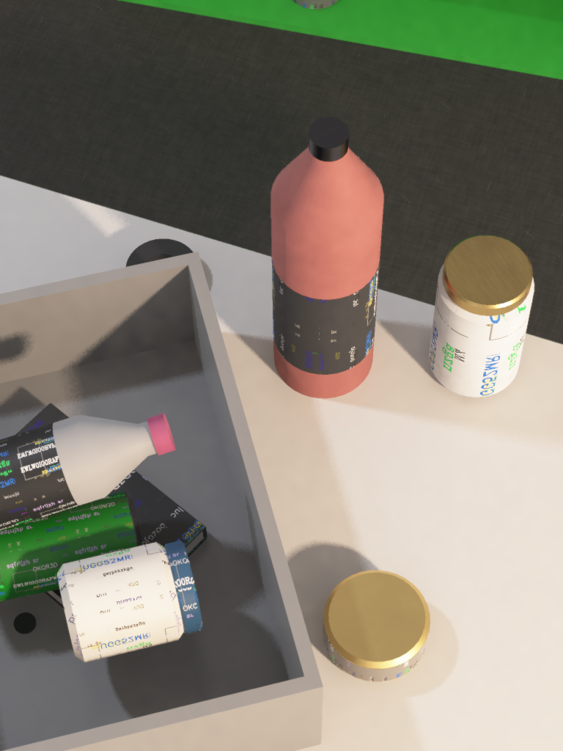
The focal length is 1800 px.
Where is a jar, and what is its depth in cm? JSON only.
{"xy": [481, 315], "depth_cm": 146.7}
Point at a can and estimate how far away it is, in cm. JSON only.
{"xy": [376, 625], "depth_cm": 142.4}
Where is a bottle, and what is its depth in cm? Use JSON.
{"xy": [325, 265], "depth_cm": 140.1}
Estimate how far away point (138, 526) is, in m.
1.416
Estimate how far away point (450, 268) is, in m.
1.473
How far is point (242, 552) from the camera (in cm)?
149.4
